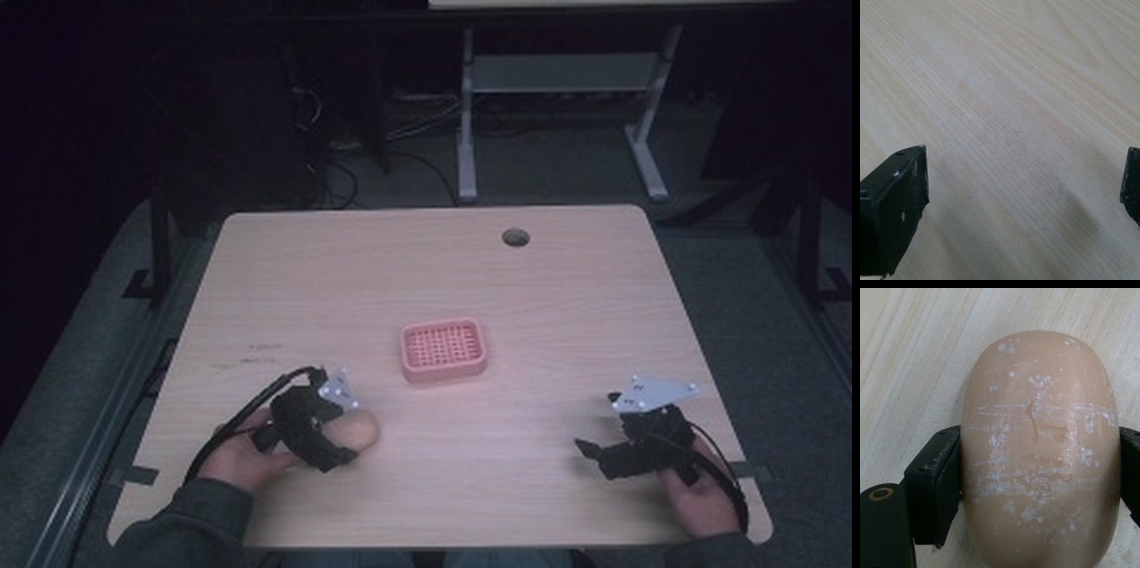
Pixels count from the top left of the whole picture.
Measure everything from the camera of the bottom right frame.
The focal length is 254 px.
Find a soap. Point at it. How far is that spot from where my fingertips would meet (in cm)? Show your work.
Where the fingertips would meet: at (1036, 444), depth ≈ 11.4 cm
Soap: at (1039, 446), depth ≈ 7.2 cm
Forward = object depth − fingertip depth = 7.2 − 11.4 = -4.2 cm
Right of the fingertips ≈ -0.3 cm
Down from the fingertips ≈ -0.2 cm
Distance = √(forward² + right² + down²) = √((-4.2)² + (-0.3)² + (-0.2)²) = 4.2 cm
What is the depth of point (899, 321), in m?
0.118
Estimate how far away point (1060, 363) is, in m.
0.079
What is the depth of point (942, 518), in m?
0.070
